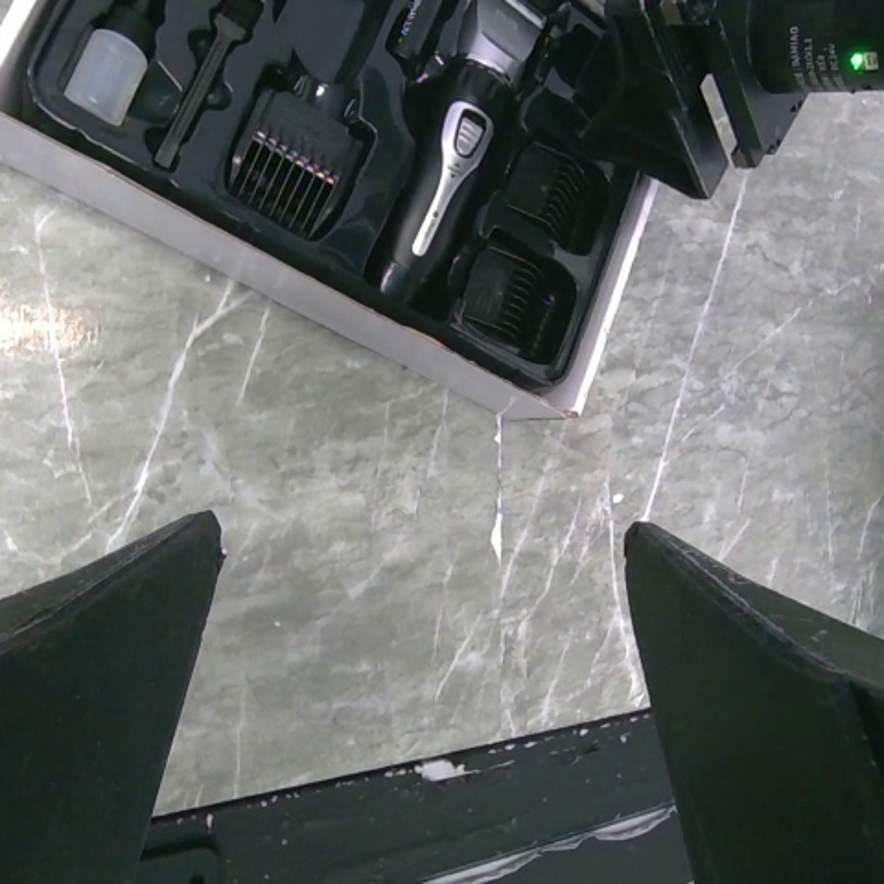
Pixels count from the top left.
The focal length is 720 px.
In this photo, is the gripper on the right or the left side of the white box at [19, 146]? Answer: right
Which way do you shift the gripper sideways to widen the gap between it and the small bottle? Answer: right
